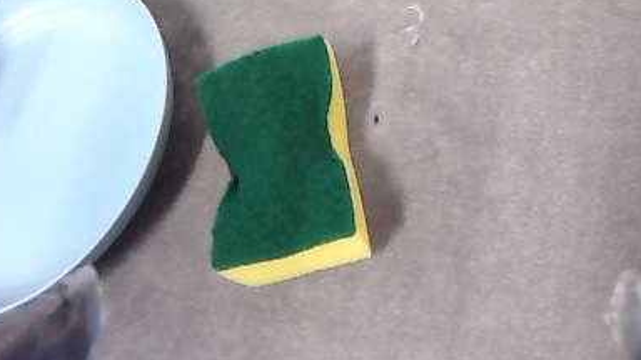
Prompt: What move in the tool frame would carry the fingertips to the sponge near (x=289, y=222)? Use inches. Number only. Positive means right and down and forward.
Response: [-1.2, 2.7, 6.5]

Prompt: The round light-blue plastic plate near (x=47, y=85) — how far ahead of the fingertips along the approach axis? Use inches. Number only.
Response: 11.8

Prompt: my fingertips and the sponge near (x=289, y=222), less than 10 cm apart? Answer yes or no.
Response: No

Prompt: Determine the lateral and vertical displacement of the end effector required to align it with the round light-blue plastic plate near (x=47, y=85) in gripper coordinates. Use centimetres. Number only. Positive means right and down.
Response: [-18.0, 5.0]

